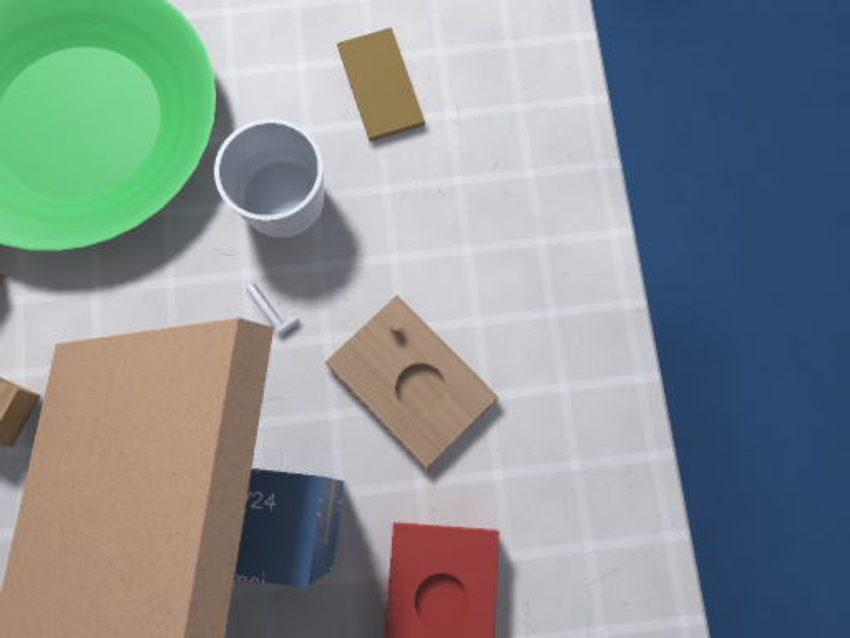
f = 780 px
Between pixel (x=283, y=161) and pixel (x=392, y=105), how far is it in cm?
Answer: 7.2 cm
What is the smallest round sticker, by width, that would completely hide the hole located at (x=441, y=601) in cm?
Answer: 2.7 cm
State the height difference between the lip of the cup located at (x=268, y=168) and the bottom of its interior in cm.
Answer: 4.0 cm
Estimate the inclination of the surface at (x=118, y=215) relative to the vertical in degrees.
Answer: 59 deg
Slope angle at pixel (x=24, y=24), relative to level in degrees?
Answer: 31 deg
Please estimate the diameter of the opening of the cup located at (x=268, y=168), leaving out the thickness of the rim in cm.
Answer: 5.2 cm
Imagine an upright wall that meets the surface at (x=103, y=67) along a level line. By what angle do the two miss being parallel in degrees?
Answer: 90 deg
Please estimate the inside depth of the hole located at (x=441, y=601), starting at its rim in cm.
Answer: 0.5 cm
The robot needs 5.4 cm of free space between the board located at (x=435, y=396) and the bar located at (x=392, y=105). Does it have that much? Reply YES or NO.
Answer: YES
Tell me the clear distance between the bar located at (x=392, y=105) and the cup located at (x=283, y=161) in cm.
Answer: 3.6 cm
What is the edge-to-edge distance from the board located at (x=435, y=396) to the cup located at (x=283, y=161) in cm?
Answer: 6.4 cm
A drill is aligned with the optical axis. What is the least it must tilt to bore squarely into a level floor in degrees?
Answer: 13 deg
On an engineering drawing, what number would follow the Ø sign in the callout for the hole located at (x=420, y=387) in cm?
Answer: 2.7 cm
